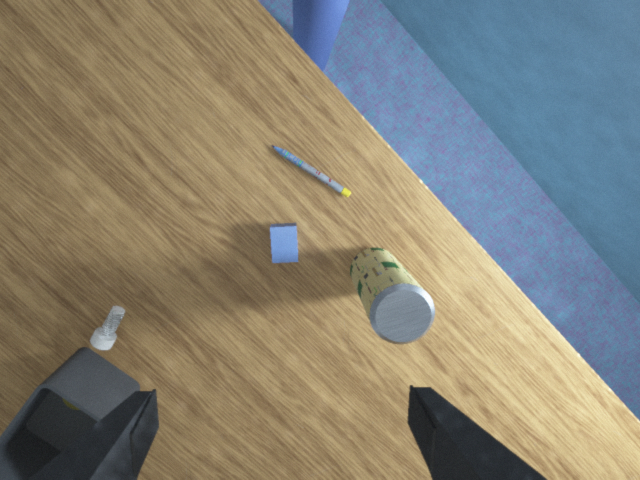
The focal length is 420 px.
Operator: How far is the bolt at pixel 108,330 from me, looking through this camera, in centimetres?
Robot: 45.2 cm
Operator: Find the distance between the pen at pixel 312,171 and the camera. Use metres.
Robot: 0.439 m
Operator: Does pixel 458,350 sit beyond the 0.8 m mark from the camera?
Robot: No
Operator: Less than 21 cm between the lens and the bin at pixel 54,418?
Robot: No
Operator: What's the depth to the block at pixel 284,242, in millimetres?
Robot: 440 mm
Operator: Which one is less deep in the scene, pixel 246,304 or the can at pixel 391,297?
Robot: The can at pixel 391,297
